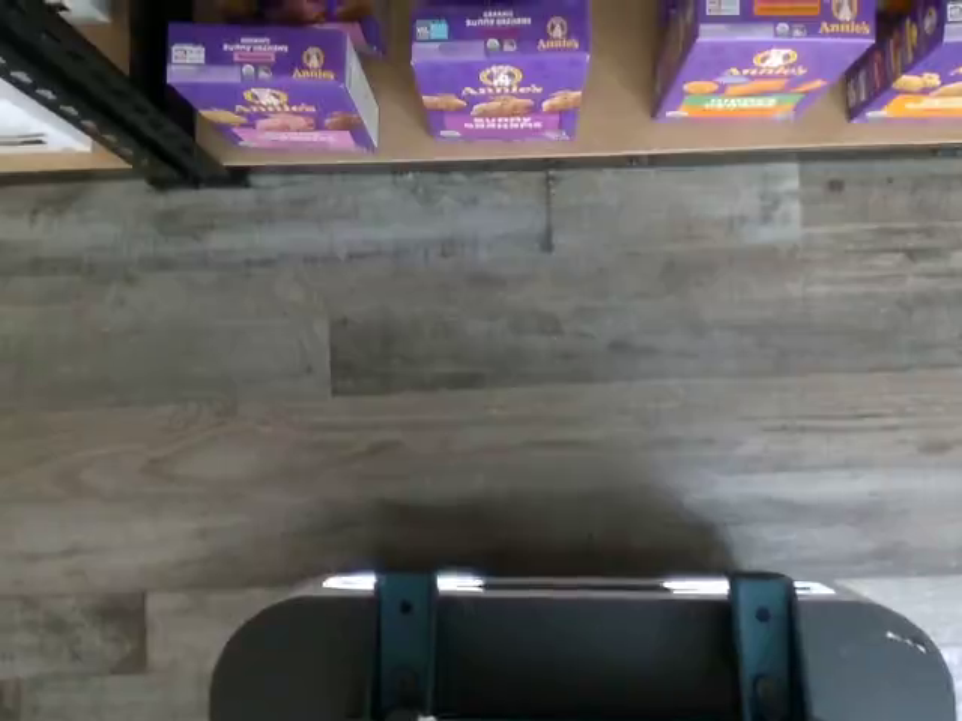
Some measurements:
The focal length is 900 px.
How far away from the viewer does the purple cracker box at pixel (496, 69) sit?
72.0 centimetres
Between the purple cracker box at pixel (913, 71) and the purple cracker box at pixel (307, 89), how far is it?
49.4 centimetres
